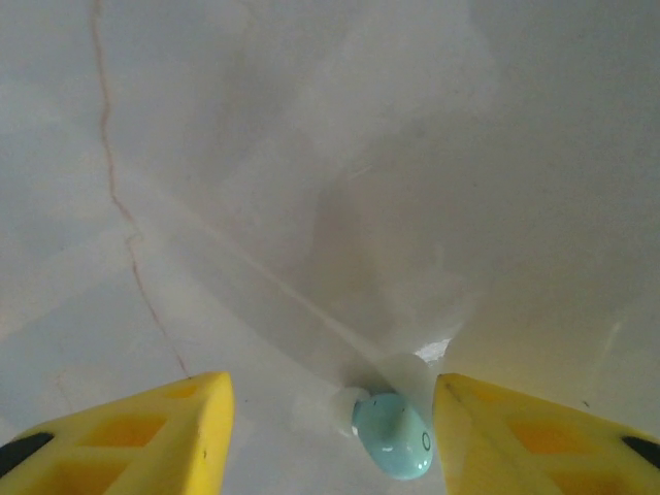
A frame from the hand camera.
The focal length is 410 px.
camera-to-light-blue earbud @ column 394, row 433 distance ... 95 mm
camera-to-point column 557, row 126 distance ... 62 mm
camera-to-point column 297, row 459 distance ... 137 mm
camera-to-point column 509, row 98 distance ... 63 mm
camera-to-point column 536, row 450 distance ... 69 mm
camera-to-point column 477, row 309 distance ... 82 mm
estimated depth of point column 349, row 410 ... 113 mm
